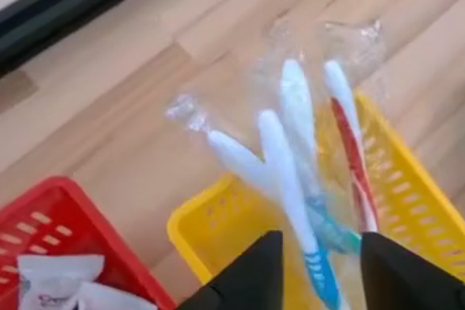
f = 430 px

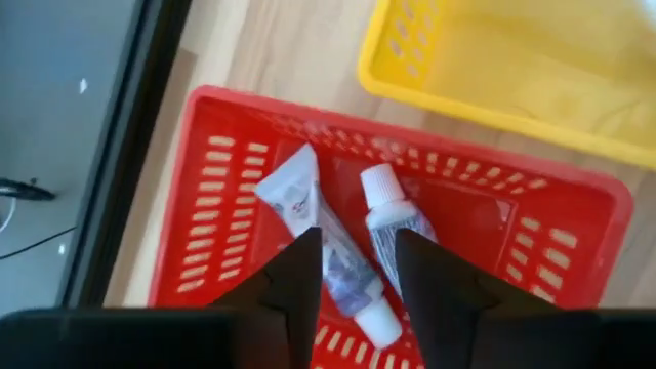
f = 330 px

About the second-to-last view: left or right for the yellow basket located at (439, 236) Right.
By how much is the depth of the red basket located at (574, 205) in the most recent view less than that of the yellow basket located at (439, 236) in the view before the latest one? 4.3 inches.
